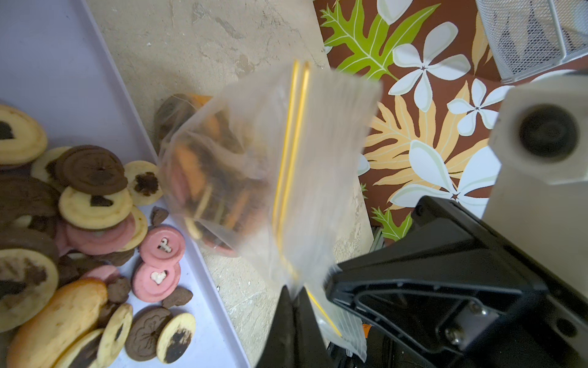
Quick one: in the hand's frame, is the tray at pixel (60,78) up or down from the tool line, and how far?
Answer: The up/down offset of the tray at pixel (60,78) from the tool axis, in the gripper frame, is 8.4 centimeters up.
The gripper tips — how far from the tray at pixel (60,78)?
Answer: Right now, the tray at pixel (60,78) is 18.8 centimeters from the gripper tips.
